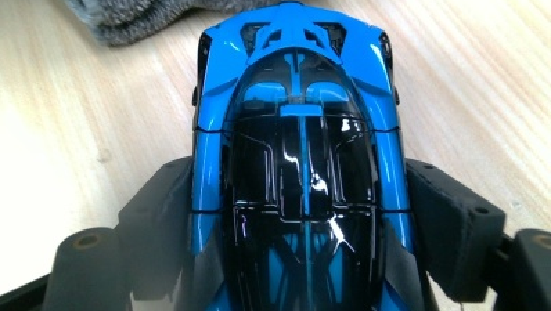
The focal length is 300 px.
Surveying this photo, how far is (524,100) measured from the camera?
0.424 ft

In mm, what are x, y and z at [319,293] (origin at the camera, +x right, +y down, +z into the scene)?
(10, 31, 66)

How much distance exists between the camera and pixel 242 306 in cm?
6.7

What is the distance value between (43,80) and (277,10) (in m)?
0.113

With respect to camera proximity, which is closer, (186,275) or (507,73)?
(186,275)

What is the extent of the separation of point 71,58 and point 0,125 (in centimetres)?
4.2

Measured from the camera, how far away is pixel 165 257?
0.066 m

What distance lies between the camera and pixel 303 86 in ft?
0.272

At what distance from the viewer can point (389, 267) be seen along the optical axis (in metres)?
0.071

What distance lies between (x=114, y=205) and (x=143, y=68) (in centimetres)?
6.3

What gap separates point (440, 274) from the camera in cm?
7.0

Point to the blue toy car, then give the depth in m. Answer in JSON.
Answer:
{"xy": [296, 132], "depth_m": 0.075}

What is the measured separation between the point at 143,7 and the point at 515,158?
167 millimetres

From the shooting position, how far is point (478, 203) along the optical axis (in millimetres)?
66

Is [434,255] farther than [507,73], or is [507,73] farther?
[507,73]

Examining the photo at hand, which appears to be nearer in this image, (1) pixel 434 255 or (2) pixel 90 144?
(1) pixel 434 255

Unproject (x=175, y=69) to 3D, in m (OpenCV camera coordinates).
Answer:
(-0.046, -0.039, 0.135)

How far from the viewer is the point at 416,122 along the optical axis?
12.6cm
